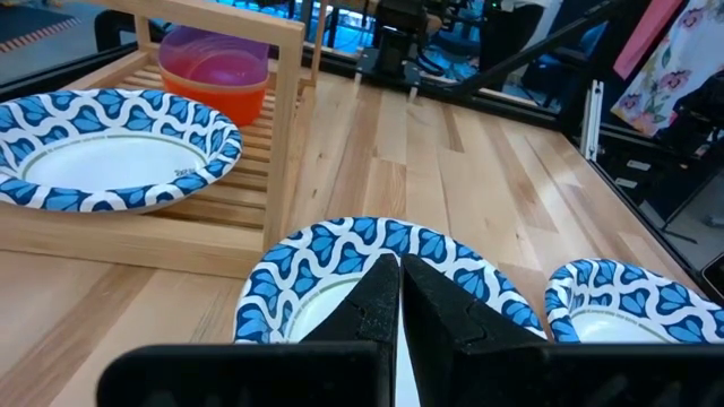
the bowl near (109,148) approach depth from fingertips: 22.9 cm
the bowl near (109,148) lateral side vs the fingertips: left
